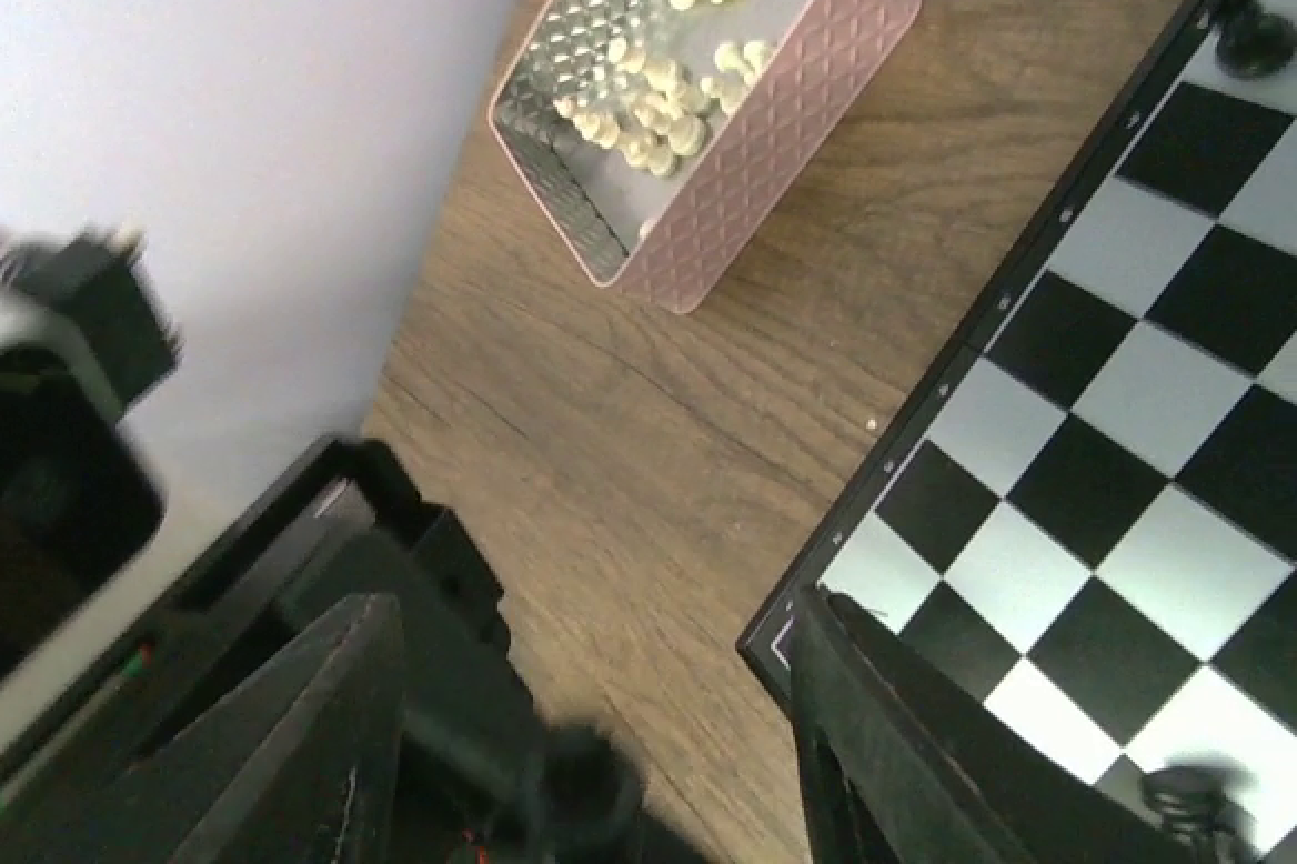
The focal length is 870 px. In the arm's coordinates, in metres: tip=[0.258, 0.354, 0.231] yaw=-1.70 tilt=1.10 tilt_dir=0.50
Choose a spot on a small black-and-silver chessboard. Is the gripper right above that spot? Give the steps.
Small black-and-silver chessboard: at (1067, 520)
Spot straight below the gripper: (1203, 656)
Offset right in the image ≈ -0.026 m
Offset up in the image ≈ 0.037 m
Image right, in the arm's axes = (cos(yaw), sin(yaw)) = (cos(-1.70), sin(-1.70)) = (-0.129, -0.992)
Image up, in the arm's axes = (-sin(yaw), cos(yaw)) = (0.992, -0.129)
Move = offset right × image right + offset up × image up = -0.026 × (-0.129, -0.992) + 0.037 × (0.992, -0.129) = (0.040, 0.021) m
Target = tip + move = (0.258, 0.354) + (0.040, 0.021) = (0.298, 0.375) m
Distance to move = √(0.040² + 0.021²) = 0.045 m
Lined up (within 0.02 m)? 0.045 ≥ 0.02, so no
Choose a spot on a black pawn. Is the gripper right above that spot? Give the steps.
Black pawn: at (1255, 36)
Spot straight below the gripper: (1203, 656)
Offset right in the image ≈ 0.050 m
Offset up in the image ≈ 0.154 m
Image right, in the arm's axes = (cos(yaw), sin(yaw)) = (cos(-1.70), sin(-1.70)) = (-0.129, -0.992)
Image up, in the arm's axes = (-sin(yaw), cos(yaw)) = (0.992, -0.129)
Move = offset right × image right + offset up × image up = 0.050 × (-0.129, -0.992) + 0.154 × (0.992, -0.129) = (0.146, -0.069) m
Target = tip + move = (0.258, 0.354) + (0.146, -0.069) = (0.404, 0.285) m
Distance to move = √(0.146² + (-0.069)²) = 0.161 m
Lined up (within 0.02 m)? 0.161 ≥ 0.02, so no
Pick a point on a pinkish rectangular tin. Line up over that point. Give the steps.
Pinkish rectangular tin: at (658, 240)
Spot straight below the gripper: (1203, 656)
Offset right in the image ≈ -0.152 m
Offset up in the image ≈ 0.164 m
Image right, in the arm's axes = (cos(yaw), sin(yaw)) = (cos(-1.70), sin(-1.70)) = (-0.129, -0.992)
Image up, in the arm's axes = (-sin(yaw), cos(yaw)) = (0.992, -0.129)
Move = offset right × image right + offset up × image up = -0.152 × (-0.129, -0.992) + 0.164 × (0.992, -0.129) = (0.182, 0.130) m
Target = tip + move = (0.258, 0.354) + (0.182, 0.130) = (0.440, 0.484) m
Distance to move = √(0.182² + 0.130²) = 0.224 m
Lined up before moving (within 0.02 m)? 0.224 ≥ 0.02, so no
